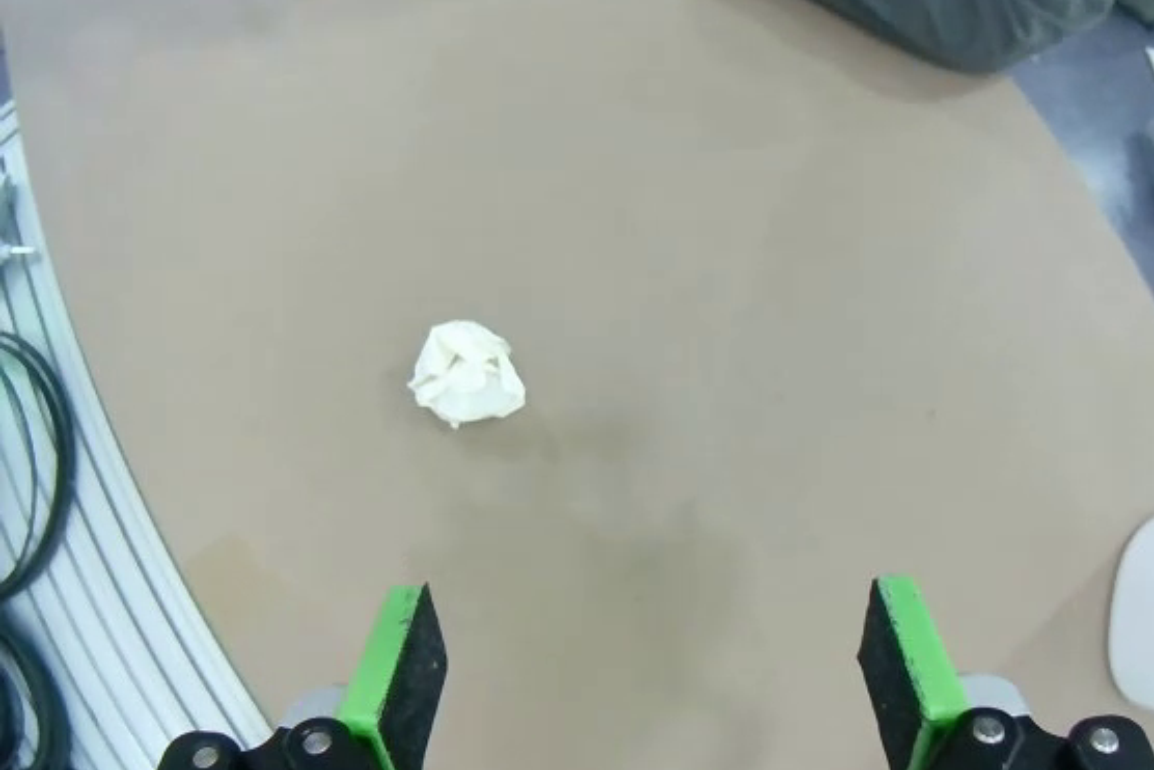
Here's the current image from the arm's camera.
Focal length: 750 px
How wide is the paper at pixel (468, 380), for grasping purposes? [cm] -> 5.1
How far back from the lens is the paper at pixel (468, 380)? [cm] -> 35.0
